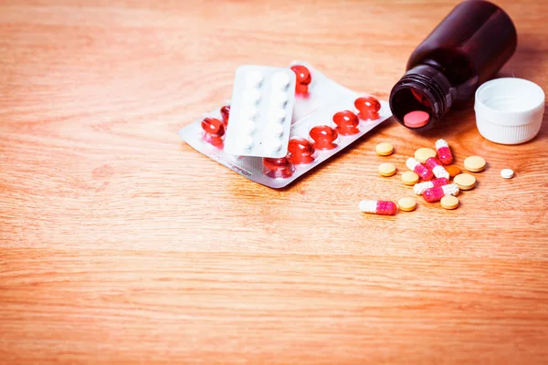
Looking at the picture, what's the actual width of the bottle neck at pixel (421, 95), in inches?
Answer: 1.3 inches.
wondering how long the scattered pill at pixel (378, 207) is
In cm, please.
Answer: 1.8 centimeters.
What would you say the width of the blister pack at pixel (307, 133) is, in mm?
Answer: 56 millimeters.
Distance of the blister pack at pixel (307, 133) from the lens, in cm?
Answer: 54.4 centimeters.
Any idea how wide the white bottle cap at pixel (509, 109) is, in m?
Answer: 0.035 meters.
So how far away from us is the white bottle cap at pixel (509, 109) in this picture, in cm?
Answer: 54.1 centimeters.
